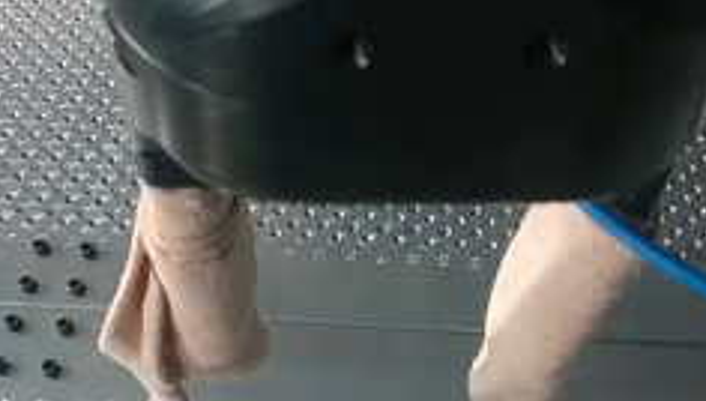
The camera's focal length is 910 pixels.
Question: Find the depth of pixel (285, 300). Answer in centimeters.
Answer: 55.1 cm

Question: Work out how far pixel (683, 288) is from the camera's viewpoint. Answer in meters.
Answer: 0.566 m

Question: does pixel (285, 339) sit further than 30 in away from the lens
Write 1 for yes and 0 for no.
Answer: 0

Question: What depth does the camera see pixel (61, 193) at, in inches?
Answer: 24.0 in

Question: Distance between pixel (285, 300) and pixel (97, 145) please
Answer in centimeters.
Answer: 19.5 cm

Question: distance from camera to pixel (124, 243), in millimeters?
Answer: 580 mm

